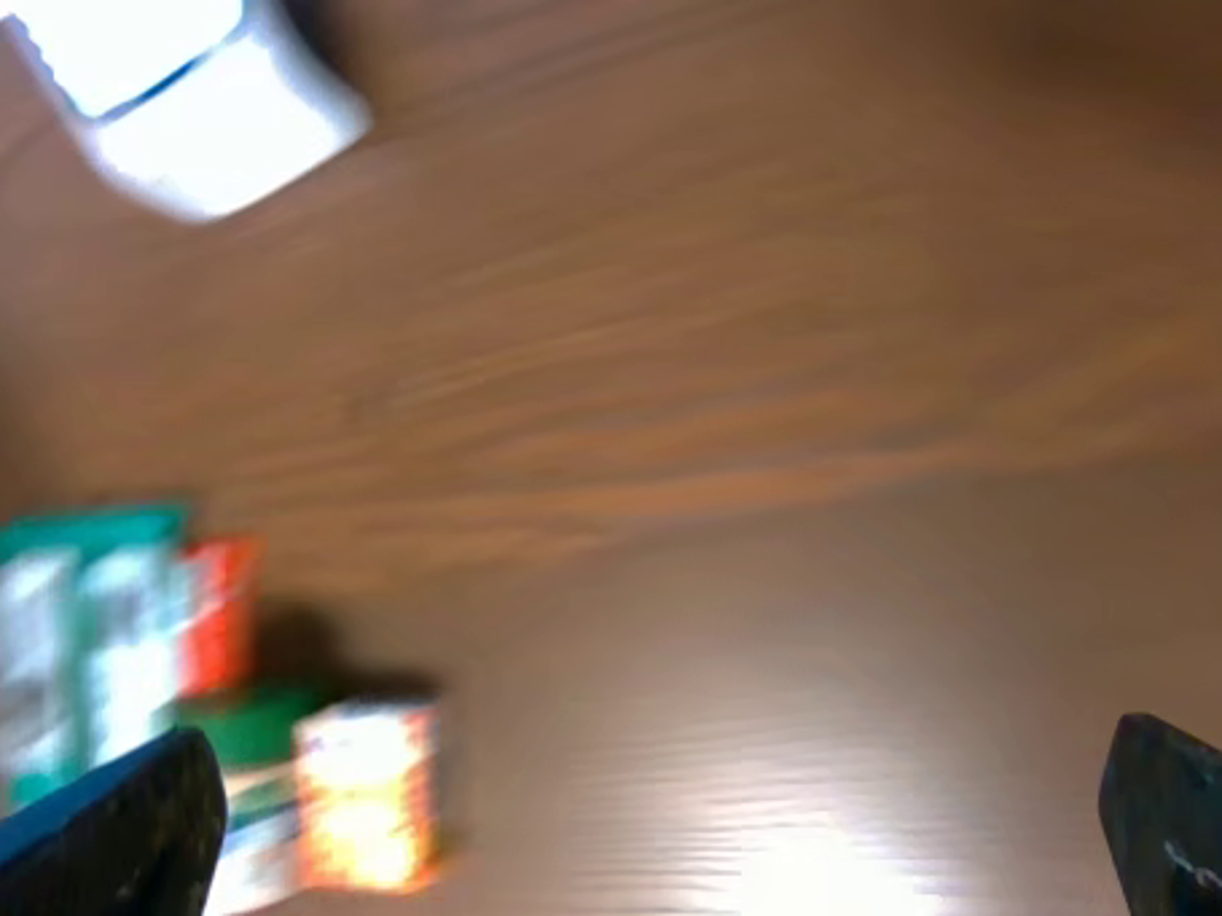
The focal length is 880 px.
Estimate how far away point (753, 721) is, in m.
0.340
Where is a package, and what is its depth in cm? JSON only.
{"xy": [366, 742], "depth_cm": 36.6}
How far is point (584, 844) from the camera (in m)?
0.365
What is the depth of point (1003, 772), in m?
0.310
